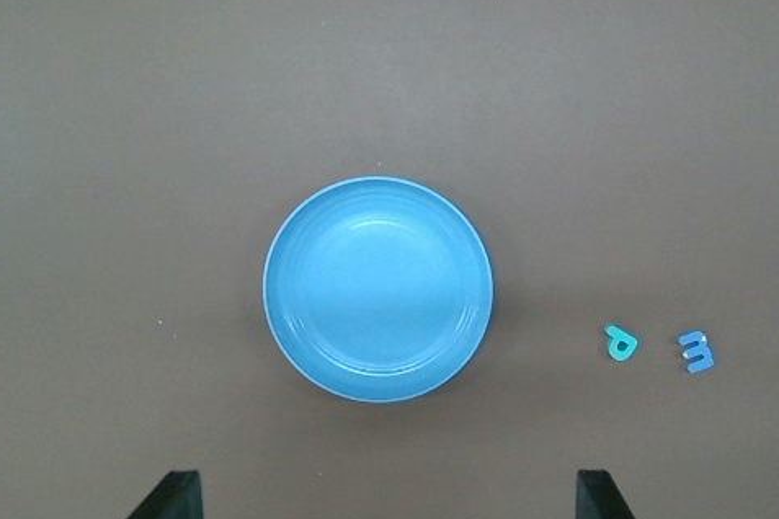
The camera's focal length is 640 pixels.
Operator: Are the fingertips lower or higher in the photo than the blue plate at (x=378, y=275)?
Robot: lower
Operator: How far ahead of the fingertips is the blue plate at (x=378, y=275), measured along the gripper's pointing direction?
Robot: 40.0cm
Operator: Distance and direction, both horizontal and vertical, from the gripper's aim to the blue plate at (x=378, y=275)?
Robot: 3.8cm to the left, then 0.1cm up
